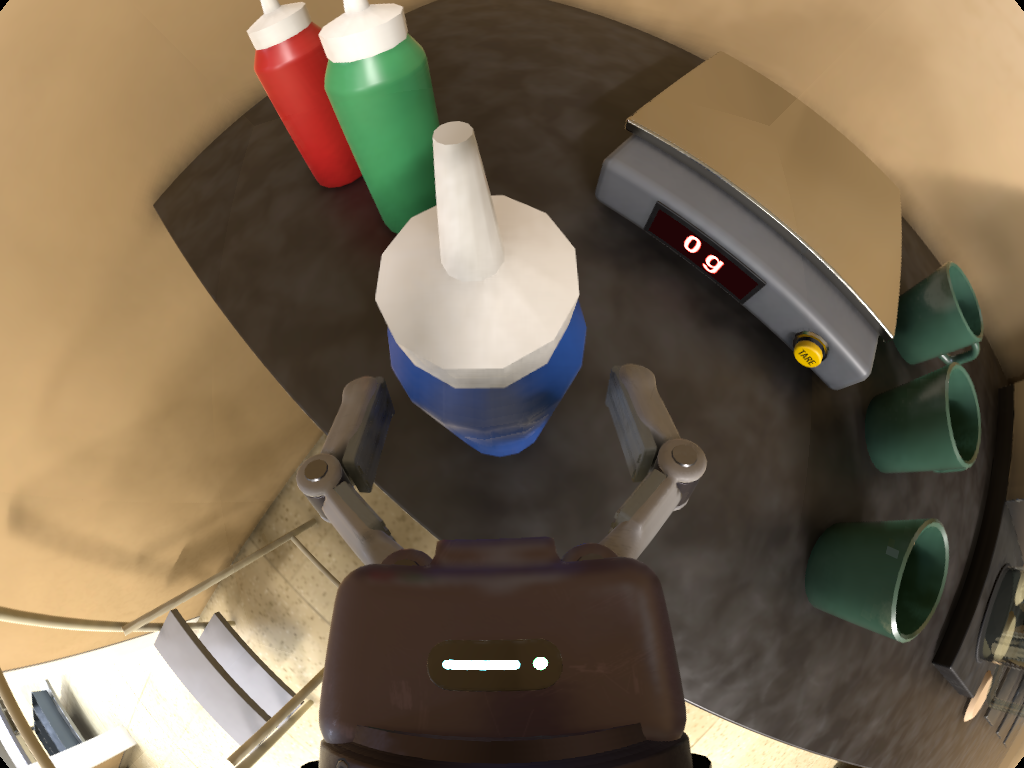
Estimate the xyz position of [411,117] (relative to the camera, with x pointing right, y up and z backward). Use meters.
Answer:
(-0.052, 0.139, -0.160)

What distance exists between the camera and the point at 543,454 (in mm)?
222

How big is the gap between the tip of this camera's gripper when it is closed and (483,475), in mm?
113

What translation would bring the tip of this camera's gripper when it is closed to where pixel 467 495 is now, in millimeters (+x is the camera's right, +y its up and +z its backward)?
(-22, -64, -97)

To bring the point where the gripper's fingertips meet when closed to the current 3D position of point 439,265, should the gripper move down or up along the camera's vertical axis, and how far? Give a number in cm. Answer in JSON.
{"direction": "up", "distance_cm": 2.3}

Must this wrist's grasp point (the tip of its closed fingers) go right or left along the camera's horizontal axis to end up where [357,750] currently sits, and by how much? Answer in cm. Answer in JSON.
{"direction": "left", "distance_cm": 1.6}

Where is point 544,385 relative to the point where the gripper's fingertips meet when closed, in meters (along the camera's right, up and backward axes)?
(0.012, 0.001, 0.029)

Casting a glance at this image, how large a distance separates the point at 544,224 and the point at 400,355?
0.046 m

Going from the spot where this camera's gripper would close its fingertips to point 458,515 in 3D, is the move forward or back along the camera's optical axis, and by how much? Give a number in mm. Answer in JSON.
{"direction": "forward", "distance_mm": 94}

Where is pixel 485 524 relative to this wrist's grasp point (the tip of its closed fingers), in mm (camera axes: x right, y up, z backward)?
(-11, -81, -92)

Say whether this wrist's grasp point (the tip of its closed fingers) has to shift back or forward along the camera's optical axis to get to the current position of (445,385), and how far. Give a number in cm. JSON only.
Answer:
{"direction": "back", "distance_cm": 3.5}

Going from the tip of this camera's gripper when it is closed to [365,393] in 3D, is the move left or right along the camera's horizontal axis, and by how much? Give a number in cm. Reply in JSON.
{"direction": "left", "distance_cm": 3.9}

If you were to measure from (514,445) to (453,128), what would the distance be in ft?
0.437

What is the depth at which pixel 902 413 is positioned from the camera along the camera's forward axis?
0.181m

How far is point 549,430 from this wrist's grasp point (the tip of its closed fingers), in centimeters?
11.2

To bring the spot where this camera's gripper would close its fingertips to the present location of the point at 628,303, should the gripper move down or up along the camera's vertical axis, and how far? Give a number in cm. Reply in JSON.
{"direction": "up", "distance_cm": 5.6}

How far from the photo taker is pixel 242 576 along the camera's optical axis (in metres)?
0.992

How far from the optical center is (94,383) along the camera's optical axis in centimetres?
32.8

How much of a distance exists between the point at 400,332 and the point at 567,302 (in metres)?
0.032

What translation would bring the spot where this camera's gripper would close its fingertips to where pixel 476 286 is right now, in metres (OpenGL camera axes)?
(-0.002, 0.019, 0.054)
